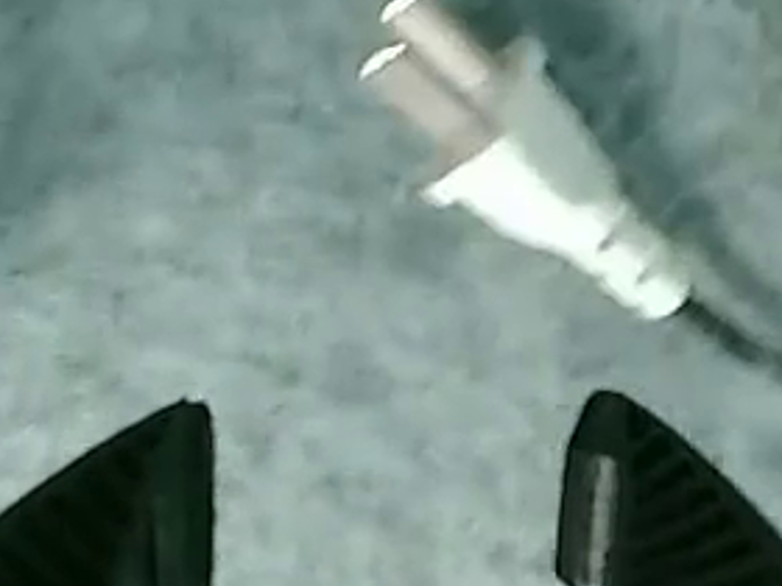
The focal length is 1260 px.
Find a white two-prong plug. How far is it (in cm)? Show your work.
Location: (520, 160)
Opposite edges: (460, 203), (581, 123)
Apparent size = √((581 − 460)² + (203 − 123)²) = 145 px
Real size ≈ 1.9 cm
Depth = focal length × real size ÷ apparent size = 1260 × 1.9 ÷ 145 = 16.5 cm
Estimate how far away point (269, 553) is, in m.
0.202
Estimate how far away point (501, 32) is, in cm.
16.1
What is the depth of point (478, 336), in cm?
17.9
